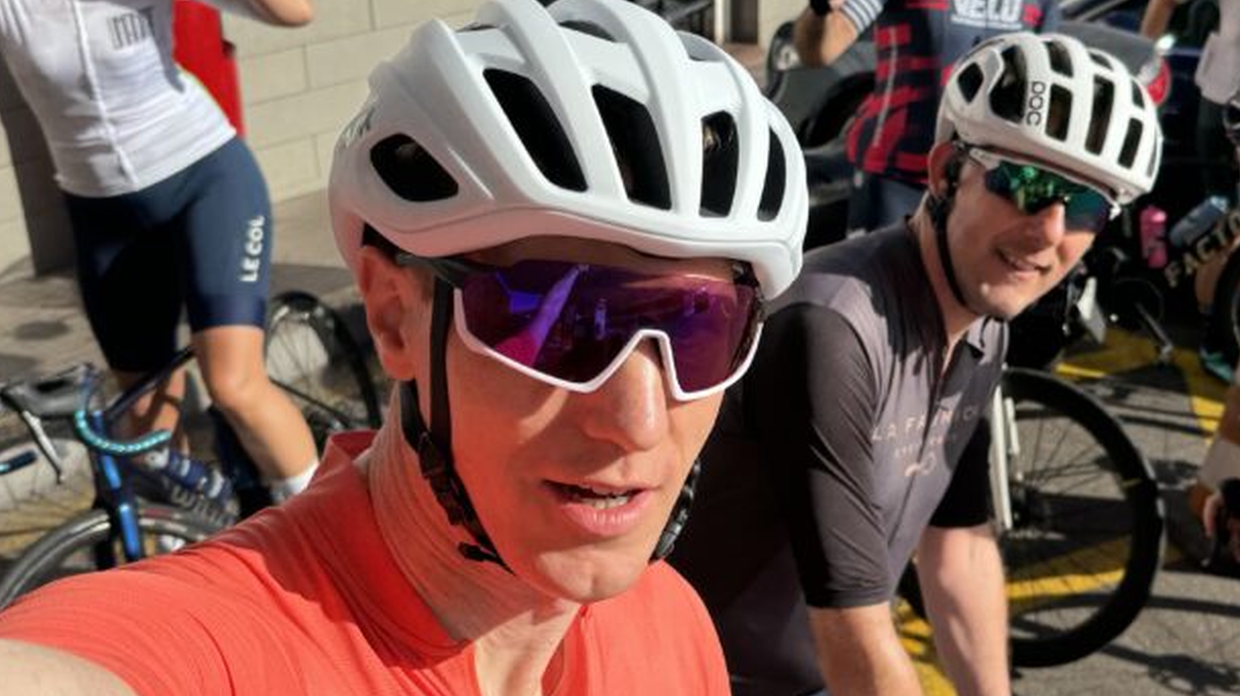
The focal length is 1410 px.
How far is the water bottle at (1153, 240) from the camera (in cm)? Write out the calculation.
Edge pixels: (1149, 204), (1154, 270)
True span: about 29.1 cm
Apparent span = sqrt((1154 - 1149)^2 + (270 - 204)^2) = 66 px
Distance from the camera = focal length * true span / apparent span = 1410 * 29.1 / 66 = 621.7 cm
